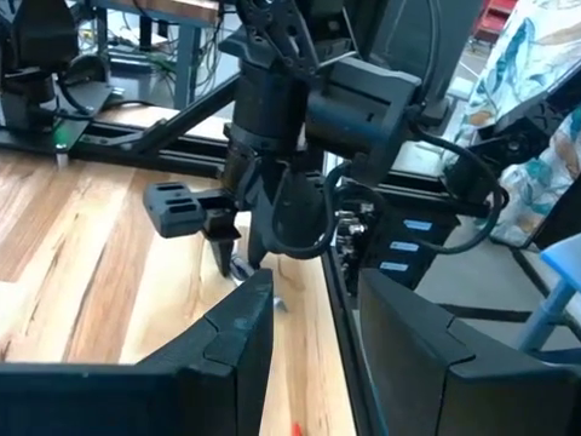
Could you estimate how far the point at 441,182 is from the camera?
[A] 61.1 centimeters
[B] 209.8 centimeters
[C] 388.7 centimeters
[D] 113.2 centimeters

[A] 61.1 centimeters

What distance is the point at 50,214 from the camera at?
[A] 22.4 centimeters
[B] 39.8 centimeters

[B] 39.8 centimeters

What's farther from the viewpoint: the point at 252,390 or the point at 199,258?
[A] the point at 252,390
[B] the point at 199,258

[B] the point at 199,258

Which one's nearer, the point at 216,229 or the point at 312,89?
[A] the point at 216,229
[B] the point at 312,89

[B] the point at 312,89

